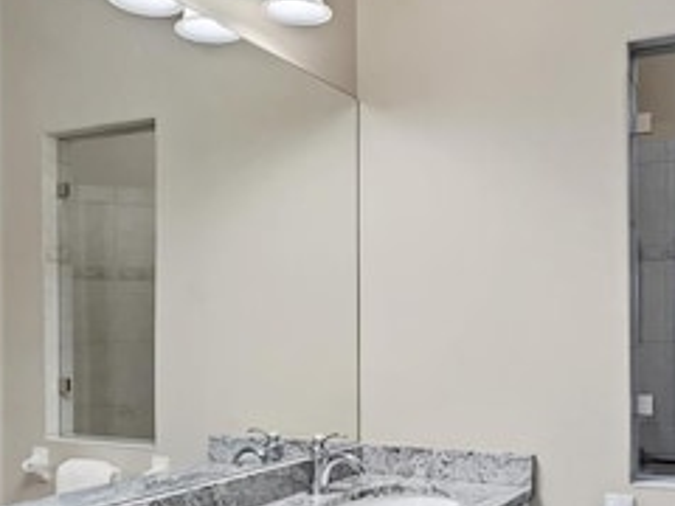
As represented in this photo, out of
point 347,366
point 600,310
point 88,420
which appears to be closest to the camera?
point 88,420

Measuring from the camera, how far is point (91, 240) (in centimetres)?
172

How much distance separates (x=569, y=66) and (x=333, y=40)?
2.29ft

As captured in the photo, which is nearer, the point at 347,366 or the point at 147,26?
the point at 147,26

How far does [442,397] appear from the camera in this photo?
2.19m

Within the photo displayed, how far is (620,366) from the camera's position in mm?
1928

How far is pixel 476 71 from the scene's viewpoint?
88.2 inches

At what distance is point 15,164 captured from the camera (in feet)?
5.02

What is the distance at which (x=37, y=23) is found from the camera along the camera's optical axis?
161 cm

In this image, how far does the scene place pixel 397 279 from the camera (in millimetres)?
2309

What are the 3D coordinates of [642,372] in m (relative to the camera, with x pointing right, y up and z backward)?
(0.81, -0.31, -1.95)

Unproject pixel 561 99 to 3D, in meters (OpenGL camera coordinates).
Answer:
(0.61, 0.41, -2.10)

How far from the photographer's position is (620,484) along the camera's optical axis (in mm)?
1888

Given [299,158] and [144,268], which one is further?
[299,158]

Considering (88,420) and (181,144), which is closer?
(88,420)

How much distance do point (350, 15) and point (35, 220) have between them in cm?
126

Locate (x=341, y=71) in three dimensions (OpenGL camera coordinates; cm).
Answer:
(3, 52, -241)

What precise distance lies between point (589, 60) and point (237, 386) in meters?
1.26

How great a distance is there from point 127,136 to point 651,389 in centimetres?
140

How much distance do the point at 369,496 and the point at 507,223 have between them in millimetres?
830

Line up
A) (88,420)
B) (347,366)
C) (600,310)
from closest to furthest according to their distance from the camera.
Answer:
(88,420), (600,310), (347,366)

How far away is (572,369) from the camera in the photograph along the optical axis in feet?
6.54

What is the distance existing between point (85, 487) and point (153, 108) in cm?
83
